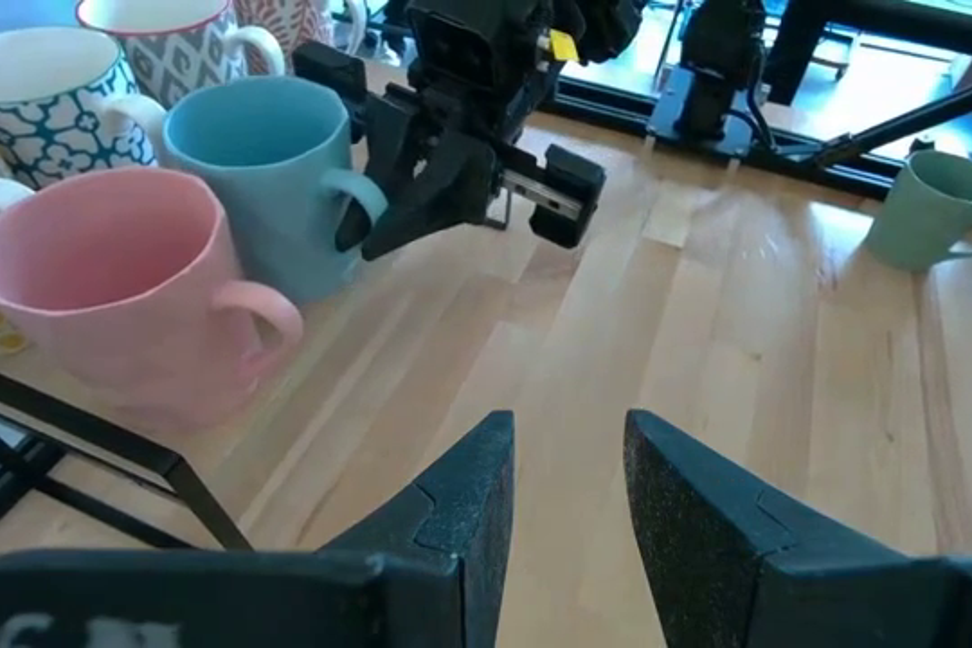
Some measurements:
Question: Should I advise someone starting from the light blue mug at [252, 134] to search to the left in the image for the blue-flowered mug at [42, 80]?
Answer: yes

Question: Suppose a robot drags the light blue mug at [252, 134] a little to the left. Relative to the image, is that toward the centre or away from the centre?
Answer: away from the centre

